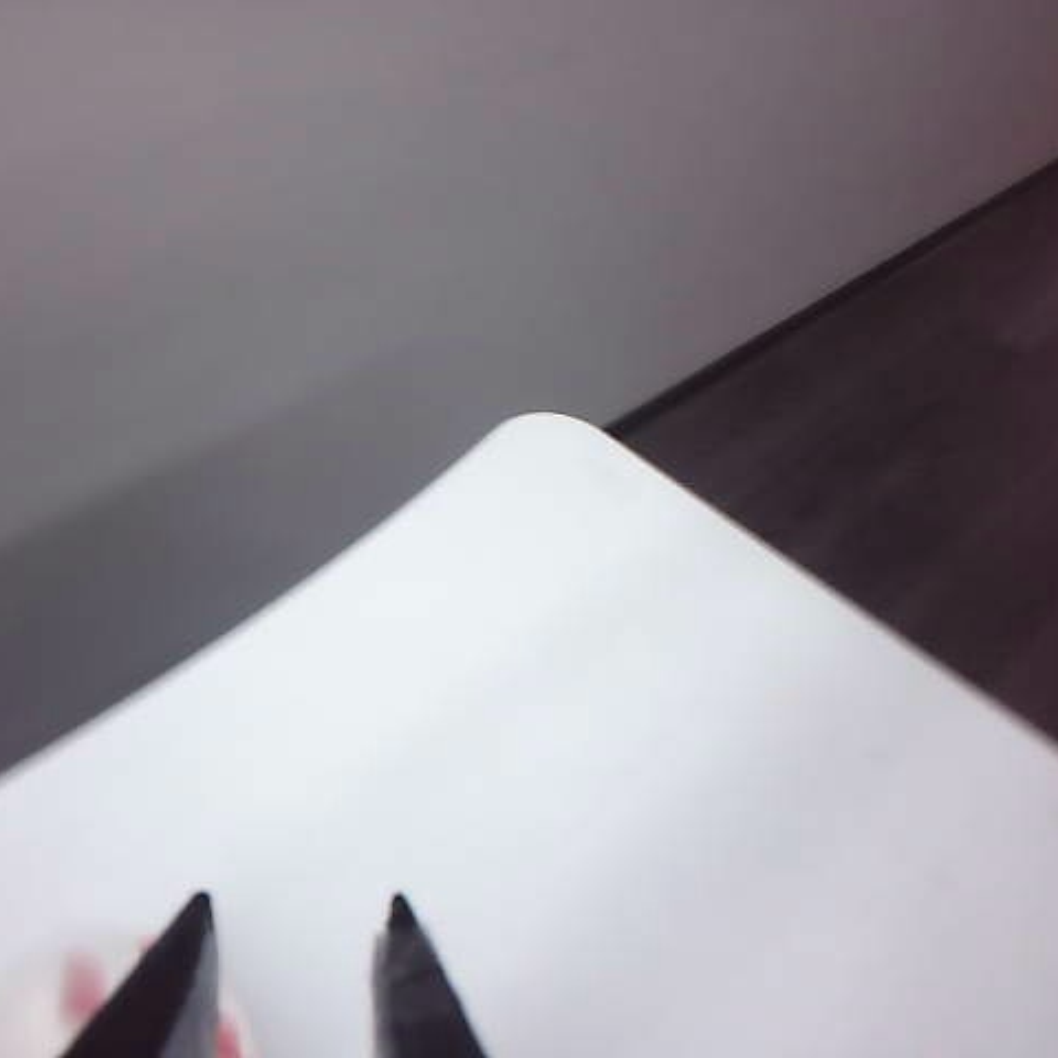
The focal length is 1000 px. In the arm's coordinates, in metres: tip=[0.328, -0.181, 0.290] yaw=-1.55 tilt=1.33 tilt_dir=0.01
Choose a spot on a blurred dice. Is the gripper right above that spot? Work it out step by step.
Blurred dice: pixel (36, 1010)
Spot straight below the gripper: below the picture
Error right in the picture ≈ -0.119 m
Error up in the picture ≈ 0.118 m
Picture right, in the arm's axes = (cos(yaw), sin(yaw)) = (cos(-1.55), sin(-1.55)) = (0.021, -1.000)
Picture up, in the arm's axes = (-sin(yaw), cos(yaw)) = (1.000, 0.021)
Move = error right × picture right + error up × picture up = -0.119 × (0.021, -1.000) + 0.118 × (1.000, 0.021) = (0.116, 0.121) m
Goal = tip + move = (0.328, -0.181) + (0.116, 0.121) = (0.444, -0.060) m
Distance to move = √(0.116² + 0.121²) = 0.168 m
Lined up (within 0.02 m)? 0.168 ≥ 0.02, so no
